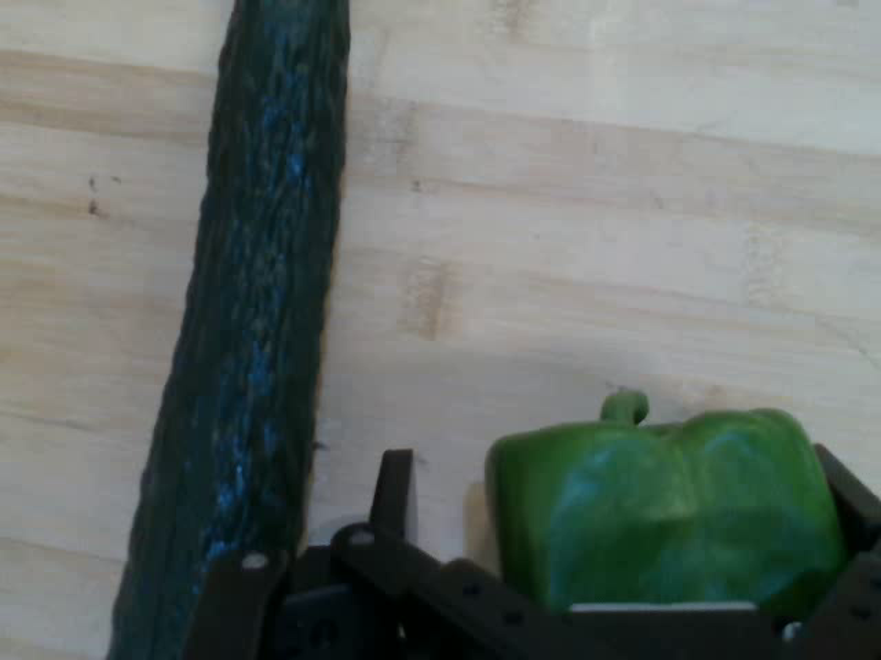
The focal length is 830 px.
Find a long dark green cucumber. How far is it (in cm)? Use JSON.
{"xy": [248, 344], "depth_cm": 18.9}
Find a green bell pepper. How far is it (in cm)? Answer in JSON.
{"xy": [666, 501], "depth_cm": 14.3}
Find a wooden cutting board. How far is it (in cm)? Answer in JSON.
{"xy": [620, 208], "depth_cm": 22.7}
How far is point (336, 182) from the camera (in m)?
0.218
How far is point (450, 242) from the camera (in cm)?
22.8
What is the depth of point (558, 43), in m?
0.247
